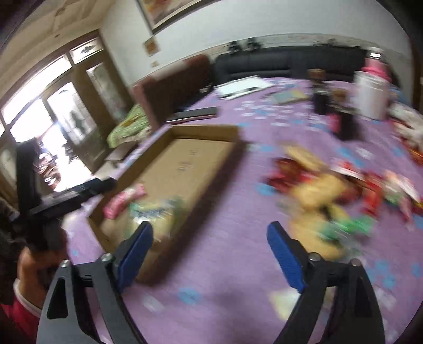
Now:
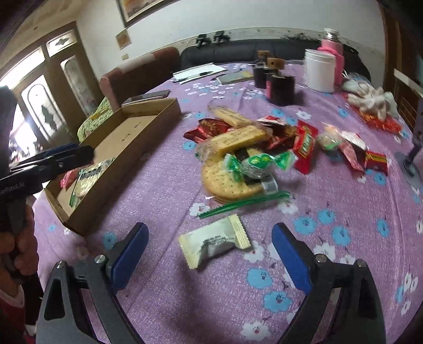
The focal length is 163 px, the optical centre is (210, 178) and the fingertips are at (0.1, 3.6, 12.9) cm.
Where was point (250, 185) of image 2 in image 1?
[339, 249]
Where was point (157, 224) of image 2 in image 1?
[247, 282]
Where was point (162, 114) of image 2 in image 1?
[229, 147]
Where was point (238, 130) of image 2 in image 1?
[321, 182]
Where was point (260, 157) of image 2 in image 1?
[349, 222]
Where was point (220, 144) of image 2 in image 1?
[308, 200]
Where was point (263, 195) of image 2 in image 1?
[348, 256]
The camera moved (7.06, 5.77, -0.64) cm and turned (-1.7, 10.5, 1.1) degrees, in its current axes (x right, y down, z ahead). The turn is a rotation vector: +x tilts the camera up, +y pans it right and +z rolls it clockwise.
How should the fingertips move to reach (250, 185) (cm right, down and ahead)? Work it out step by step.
Match in image 1: (339, 249)
Lens distortion: too large to triangulate
Estimated depth: about 14.9 cm
Right of the camera: about 3.8 cm
Down from the camera: about 0.7 cm
Offset = (right, down, depth) - fingertips = (3.8, 0.7, 14.9) - (0.1, 3.6, 12.9) = (3.7, -2.9, 2.0) cm
Would closing now pinch that exact spot? no
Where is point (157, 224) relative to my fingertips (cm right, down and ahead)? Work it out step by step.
Match in image 1: (247, 282)
Lens distortion: too large to triangulate
Estimated depth: about 16.1 cm
Right of the camera: about -5.5 cm
Down from the camera: about 4.9 cm
Offset = (right, down, depth) - fingertips = (-5.5, 4.9, 16.1) - (0.1, 3.6, 12.9) = (-5.6, 1.3, 3.2) cm
Would closing now pinch that exact spot? no
